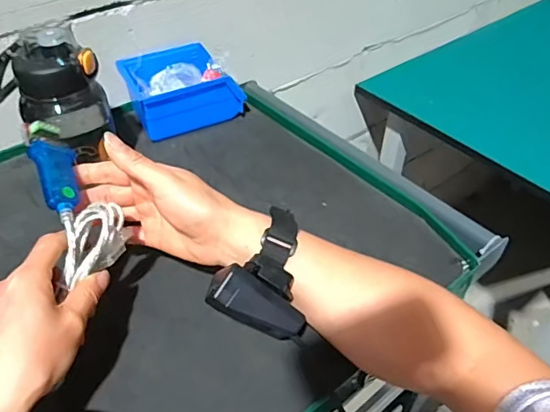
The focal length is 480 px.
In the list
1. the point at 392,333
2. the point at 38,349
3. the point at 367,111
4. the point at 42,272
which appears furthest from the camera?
the point at 367,111

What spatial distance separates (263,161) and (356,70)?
18.92 inches

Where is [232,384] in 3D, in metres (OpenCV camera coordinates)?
(-0.034, 0.142, 0.383)

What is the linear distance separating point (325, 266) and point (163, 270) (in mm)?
170

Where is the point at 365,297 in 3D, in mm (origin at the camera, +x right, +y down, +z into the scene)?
(69, 70, 367)

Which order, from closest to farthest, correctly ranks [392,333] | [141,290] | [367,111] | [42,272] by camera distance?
1. [42,272]
2. [392,333]
3. [141,290]
4. [367,111]

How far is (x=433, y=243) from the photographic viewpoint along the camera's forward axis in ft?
1.598

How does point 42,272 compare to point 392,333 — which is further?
point 392,333

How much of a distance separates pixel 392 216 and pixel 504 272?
1.362 m

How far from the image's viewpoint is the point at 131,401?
370 mm

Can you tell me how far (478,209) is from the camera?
1.701 m

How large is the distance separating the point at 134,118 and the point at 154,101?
8.6cm

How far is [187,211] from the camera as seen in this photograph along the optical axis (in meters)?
0.365

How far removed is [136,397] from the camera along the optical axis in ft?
1.222

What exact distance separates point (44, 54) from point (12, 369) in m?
0.304

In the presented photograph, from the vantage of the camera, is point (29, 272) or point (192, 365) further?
point (192, 365)

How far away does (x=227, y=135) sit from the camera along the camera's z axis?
62.7cm

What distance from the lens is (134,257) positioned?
1.572 feet

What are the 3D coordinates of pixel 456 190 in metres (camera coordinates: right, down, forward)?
(0.638, -0.054, 1.708)

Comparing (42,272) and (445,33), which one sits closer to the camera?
(42,272)

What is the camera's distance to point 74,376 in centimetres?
36.9

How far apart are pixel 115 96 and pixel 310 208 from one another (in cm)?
32.1

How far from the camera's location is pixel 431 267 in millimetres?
467
